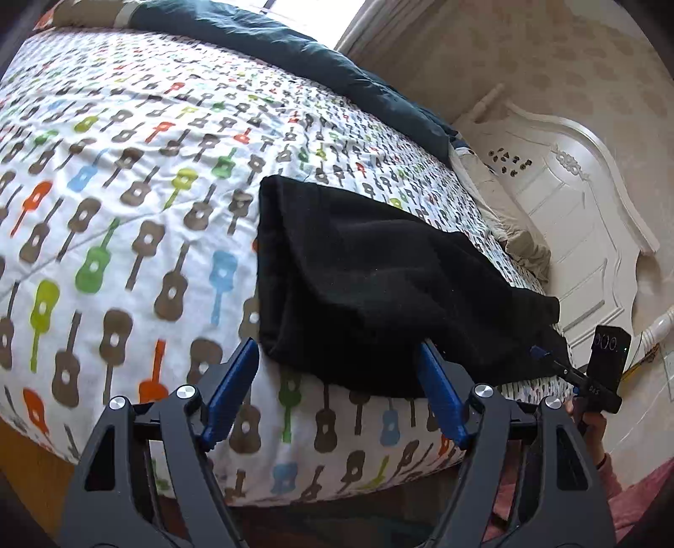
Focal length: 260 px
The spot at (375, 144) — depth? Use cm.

50.6 cm

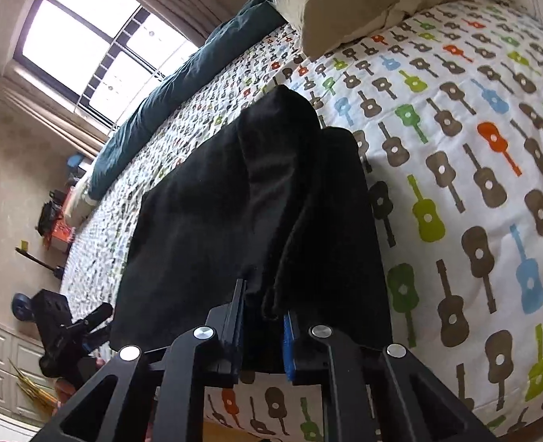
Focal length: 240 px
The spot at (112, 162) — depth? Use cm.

91.7 cm

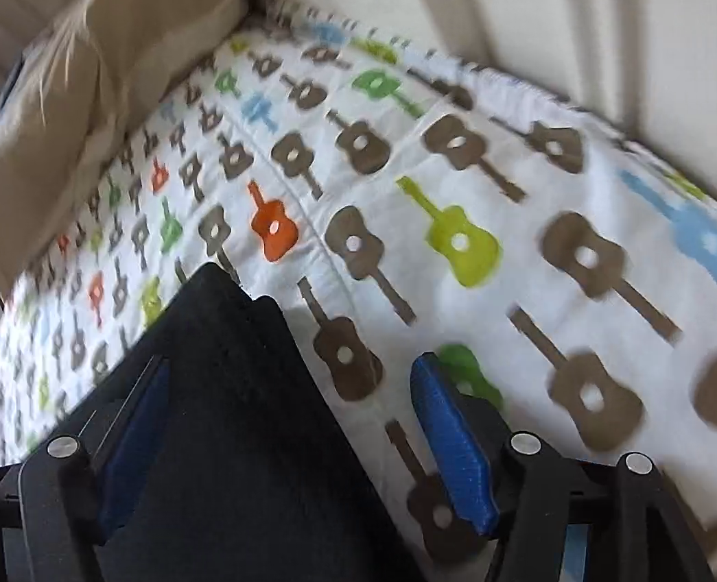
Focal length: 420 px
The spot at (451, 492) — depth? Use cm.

8.7 cm

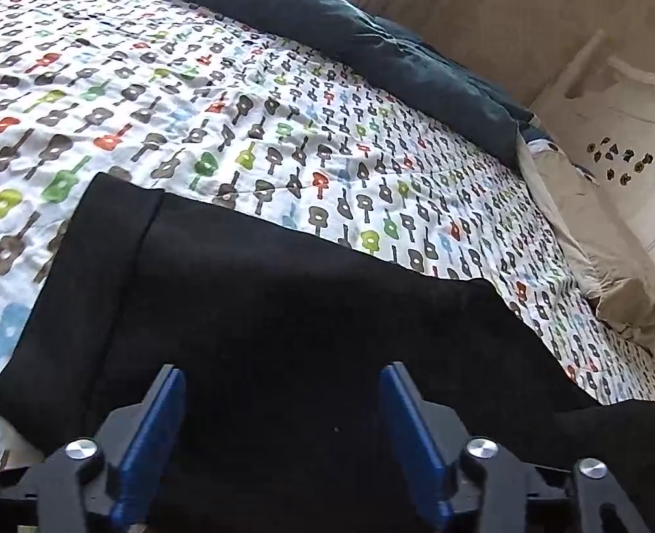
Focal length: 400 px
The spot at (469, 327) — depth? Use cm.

30.0 cm

